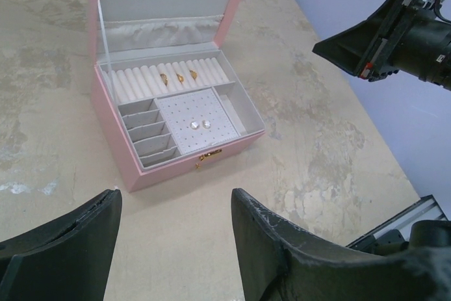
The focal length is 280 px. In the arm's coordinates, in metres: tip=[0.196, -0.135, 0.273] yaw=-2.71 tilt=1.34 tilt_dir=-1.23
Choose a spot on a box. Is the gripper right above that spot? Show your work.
Box: at (177, 112)
Where the gripper would land: (109, 256)
Gap right in the picture ≈ 0.061 m
Gap up in the picture ≈ 0.193 m
Picture right, in the arm's axes = (cos(yaw), sin(yaw)) = (cos(-2.71), sin(-2.71)) = (-0.908, -0.418)
Picture up, in the arm's axes = (-sin(yaw), cos(yaw)) = (0.418, -0.908)
Move = gap right × picture right + gap up × picture up = 0.061 × (-0.908, -0.418) + 0.193 × (0.418, -0.908) = (0.025, -0.201) m
Target = tip + move = (0.196, -0.135) + (0.025, -0.201) = (0.221, -0.336) m
Distance to move = √(0.025² + (-0.201)²) = 0.203 m
Lined up (within 0.02 m)? 0.203 ≥ 0.02, so no
